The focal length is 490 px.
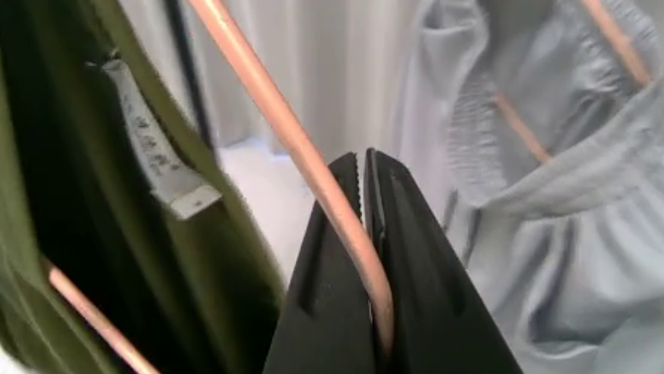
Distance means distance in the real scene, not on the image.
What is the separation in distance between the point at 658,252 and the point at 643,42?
124mm

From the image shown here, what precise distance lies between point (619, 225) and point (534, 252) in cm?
8.0

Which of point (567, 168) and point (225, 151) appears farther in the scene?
point (225, 151)

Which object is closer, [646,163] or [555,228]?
[646,163]

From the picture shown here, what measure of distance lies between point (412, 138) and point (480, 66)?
196 mm

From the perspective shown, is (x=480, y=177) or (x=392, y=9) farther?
(x=392, y=9)

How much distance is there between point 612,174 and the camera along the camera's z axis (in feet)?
0.942

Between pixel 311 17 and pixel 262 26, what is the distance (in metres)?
0.212

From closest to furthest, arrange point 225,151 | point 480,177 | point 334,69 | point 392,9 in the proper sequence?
point 480,177 → point 392,9 → point 334,69 → point 225,151

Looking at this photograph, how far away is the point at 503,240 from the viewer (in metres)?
0.403

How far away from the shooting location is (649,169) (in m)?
0.279

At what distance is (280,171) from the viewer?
1.674 m

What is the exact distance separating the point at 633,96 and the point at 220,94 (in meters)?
1.447

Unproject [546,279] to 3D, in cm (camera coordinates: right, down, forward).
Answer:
(15.1, 6.5, 34.5)

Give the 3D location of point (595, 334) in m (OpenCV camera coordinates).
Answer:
(0.184, 0.103, 0.342)

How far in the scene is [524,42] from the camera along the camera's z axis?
406 millimetres

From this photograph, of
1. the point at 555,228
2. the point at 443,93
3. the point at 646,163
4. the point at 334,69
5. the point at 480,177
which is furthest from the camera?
the point at 334,69

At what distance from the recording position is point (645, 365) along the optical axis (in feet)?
1.034

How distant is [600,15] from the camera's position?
314mm

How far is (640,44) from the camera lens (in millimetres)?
291

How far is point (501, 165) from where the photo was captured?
430 mm

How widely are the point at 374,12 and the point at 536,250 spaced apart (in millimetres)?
902

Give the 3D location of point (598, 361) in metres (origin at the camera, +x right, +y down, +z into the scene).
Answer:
(0.189, 0.123, 0.346)
